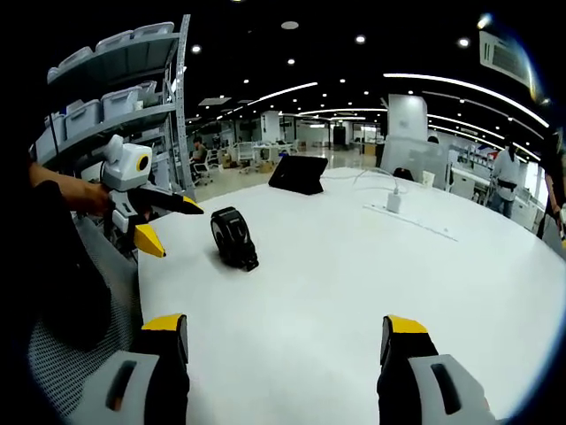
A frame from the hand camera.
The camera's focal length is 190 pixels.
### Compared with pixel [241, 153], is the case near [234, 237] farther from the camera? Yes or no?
No

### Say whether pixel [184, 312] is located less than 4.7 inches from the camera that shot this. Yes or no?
No

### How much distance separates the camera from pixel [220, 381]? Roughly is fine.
5 inches.

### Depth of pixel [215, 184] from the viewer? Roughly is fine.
Looks like 143 inches.

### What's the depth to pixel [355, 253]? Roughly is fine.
It's 12 inches away.

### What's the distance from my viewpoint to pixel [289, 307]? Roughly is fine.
Somewhere near 9 inches.

